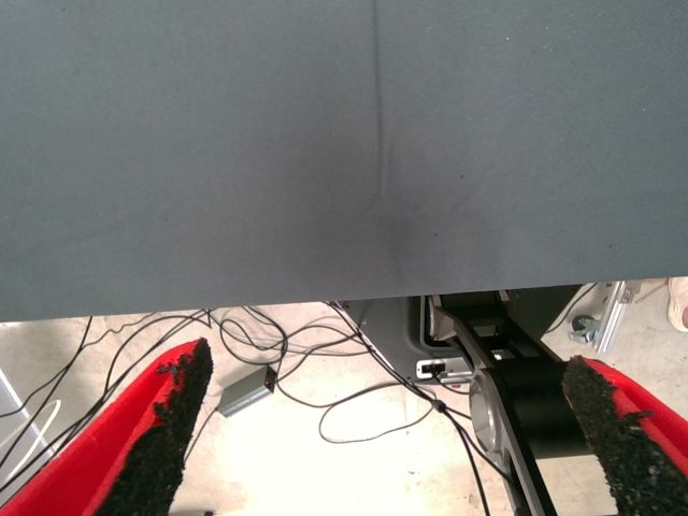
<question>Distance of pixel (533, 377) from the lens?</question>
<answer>In camera coordinates, pixel (533, 377) has a depth of 54.9 centimetres.</answer>
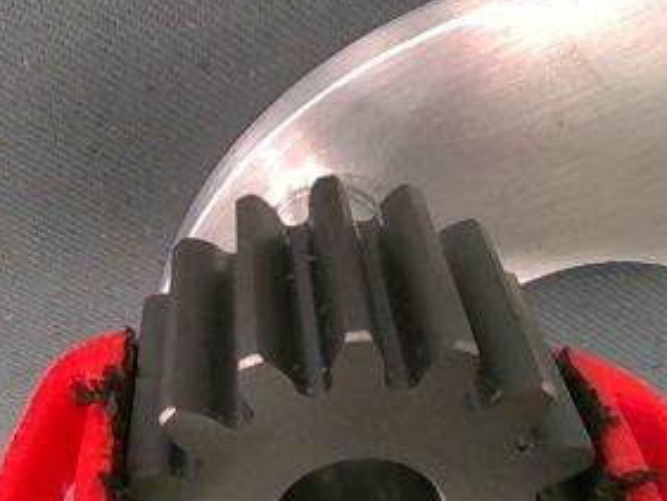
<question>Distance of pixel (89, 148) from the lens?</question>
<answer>In camera coordinates, pixel (89, 148) has a depth of 12.6 centimetres.</answer>
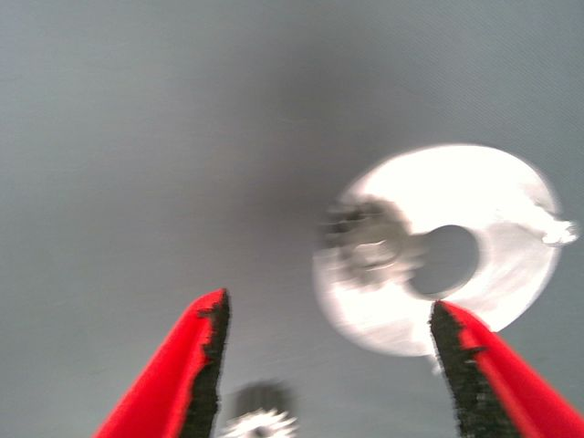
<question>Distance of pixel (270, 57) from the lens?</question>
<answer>In camera coordinates, pixel (270, 57) has a depth of 15.7 centimetres.</answer>
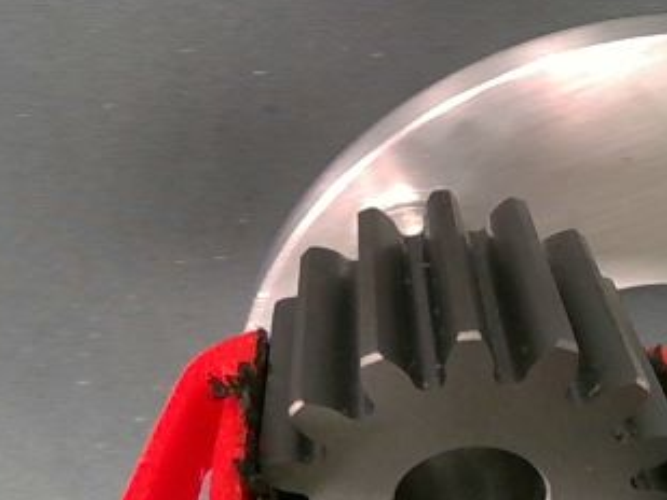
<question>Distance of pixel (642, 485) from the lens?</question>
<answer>In camera coordinates, pixel (642, 485) has a depth of 8.3 centimetres.</answer>
